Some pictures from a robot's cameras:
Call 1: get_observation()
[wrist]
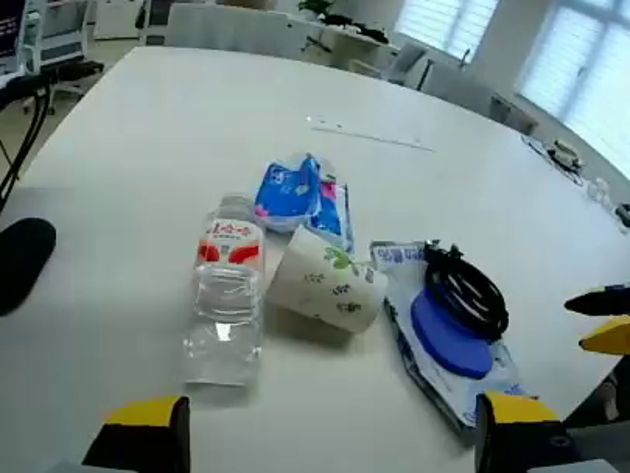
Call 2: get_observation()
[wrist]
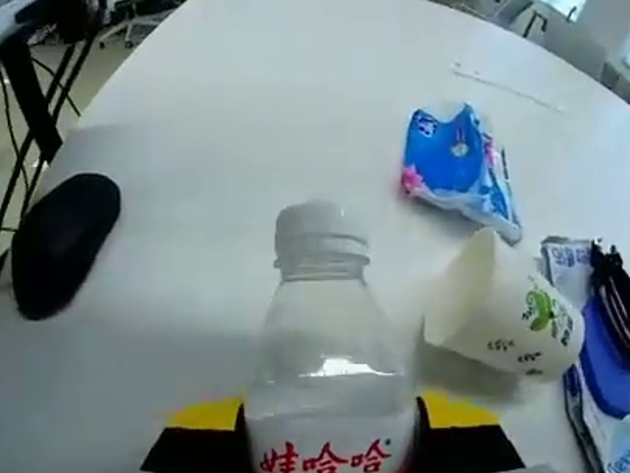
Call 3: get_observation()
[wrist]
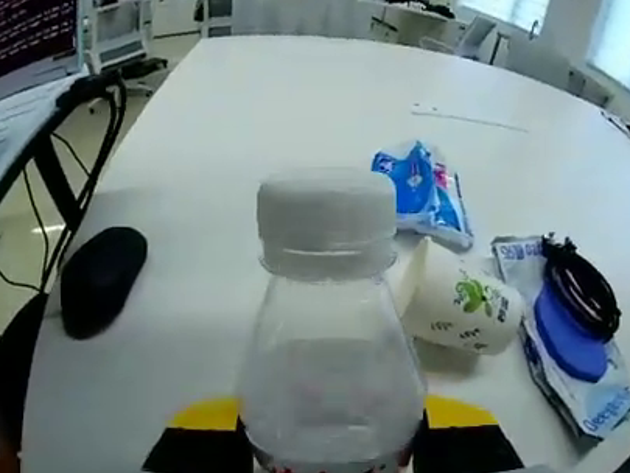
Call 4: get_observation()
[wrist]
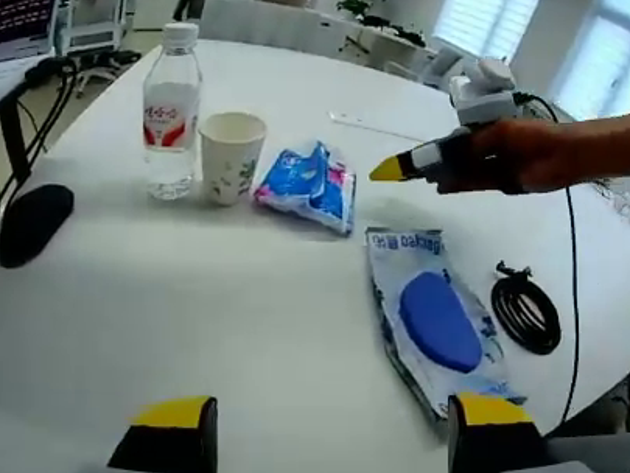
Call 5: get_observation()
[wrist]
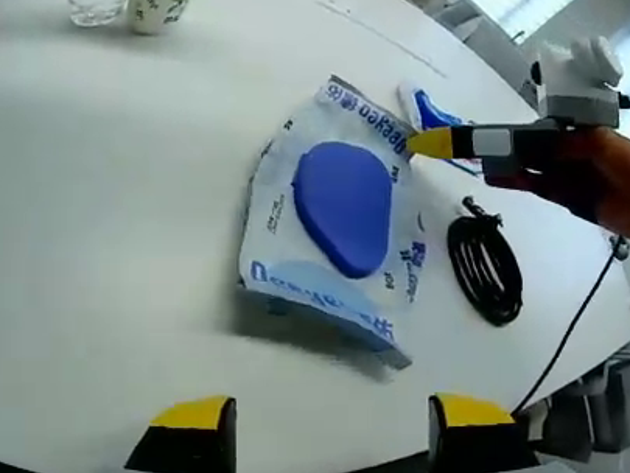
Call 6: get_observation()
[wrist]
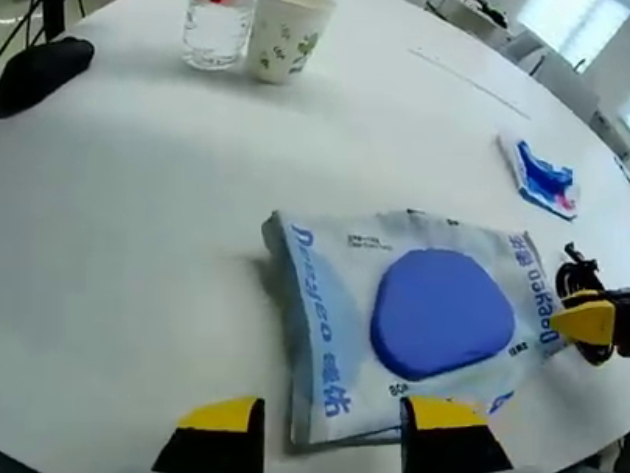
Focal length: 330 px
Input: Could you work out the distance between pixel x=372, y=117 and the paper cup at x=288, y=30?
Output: The distance is about 11.0 cm.
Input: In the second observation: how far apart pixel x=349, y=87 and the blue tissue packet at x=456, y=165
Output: That's roughly 14.4 cm.
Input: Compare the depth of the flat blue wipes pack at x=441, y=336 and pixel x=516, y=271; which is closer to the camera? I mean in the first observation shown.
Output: It's the flat blue wipes pack at x=441, y=336.
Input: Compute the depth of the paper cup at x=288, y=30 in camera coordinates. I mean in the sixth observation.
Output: I'd say 21.1 cm.
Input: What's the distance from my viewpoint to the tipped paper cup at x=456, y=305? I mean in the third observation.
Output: Estimated at 18.5 cm.
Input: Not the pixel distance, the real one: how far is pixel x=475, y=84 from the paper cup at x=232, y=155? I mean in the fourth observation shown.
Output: approx 24.8 cm
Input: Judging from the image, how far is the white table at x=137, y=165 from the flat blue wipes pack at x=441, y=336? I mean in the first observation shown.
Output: Straight line: 38.6 cm.
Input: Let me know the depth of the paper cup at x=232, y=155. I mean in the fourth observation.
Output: 29.3 cm from the camera.
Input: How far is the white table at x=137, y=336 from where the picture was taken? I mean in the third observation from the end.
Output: It's roughly 20.7 cm from the lens.
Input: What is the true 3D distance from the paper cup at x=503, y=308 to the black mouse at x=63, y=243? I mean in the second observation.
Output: 23.9 cm
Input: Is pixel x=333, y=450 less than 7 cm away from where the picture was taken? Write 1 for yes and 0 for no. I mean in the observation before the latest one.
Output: 0
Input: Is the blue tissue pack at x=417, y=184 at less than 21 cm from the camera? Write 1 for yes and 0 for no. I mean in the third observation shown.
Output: 0
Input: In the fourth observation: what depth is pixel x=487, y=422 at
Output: Roughly 7.8 cm from the viewpoint.
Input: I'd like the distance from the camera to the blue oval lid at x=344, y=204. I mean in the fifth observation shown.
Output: Looks like 20.6 cm.
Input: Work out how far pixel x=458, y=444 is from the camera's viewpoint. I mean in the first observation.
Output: Approximately 20.2 cm.
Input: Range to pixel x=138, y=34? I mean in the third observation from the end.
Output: About 370.3 cm.
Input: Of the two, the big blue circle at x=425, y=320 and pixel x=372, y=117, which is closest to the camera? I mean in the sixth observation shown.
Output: The big blue circle at x=425, y=320, by the look of it.
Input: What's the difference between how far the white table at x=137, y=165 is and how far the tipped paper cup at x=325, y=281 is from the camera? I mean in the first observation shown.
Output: It's 13.0 cm deeper.
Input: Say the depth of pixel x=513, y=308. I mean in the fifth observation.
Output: Depth: 26.9 cm.
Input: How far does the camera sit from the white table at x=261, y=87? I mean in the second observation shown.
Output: Around 30.2 cm.
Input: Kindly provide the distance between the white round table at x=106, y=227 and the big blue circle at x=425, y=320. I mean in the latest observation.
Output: About 17.3 cm apart.
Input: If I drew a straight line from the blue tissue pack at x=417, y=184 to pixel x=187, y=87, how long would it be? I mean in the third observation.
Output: The distance is about 46.5 cm.
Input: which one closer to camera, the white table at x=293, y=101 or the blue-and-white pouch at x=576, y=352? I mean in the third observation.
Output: The blue-and-white pouch sits closer.
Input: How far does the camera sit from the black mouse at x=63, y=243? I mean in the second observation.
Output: It's roughly 15.3 cm from the lens.
